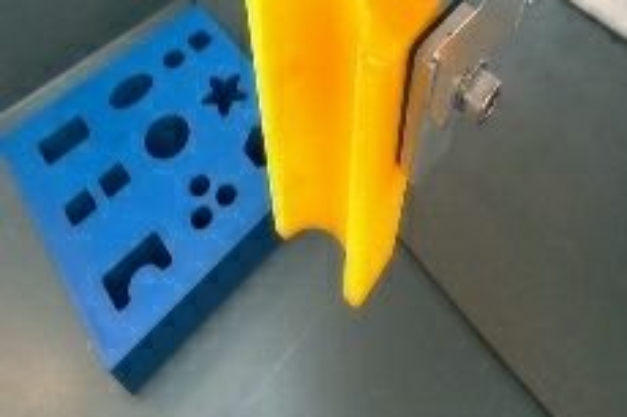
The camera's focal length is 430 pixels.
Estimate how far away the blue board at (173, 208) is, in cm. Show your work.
Real span ≈ 23.0 cm
Opposite edges: (86, 82), (230, 290)
Apparent span = √((230 - 86)² + (290 - 82)²) = 253 px
Distance = focal length × real span / apparent span = 430 × 23.0 / 253 = 39.1 cm
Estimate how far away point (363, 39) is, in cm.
10.3
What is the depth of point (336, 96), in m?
0.136
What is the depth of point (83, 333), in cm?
37.5
